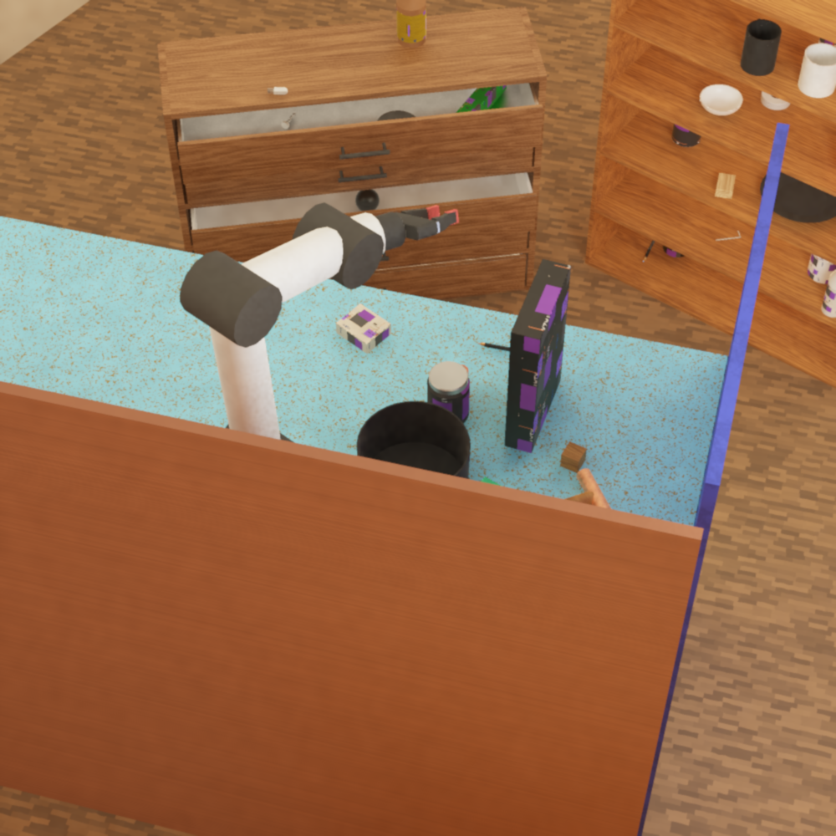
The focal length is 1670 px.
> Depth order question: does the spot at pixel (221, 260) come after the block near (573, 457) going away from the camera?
No
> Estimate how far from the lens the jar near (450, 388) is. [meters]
Roughly 3.00 m from the viewpoint.
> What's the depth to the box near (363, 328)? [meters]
3.20 m or so.
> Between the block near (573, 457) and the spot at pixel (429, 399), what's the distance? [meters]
About 0.28 m, straight-line.
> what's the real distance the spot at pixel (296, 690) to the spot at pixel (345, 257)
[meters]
Just about 0.75 m.
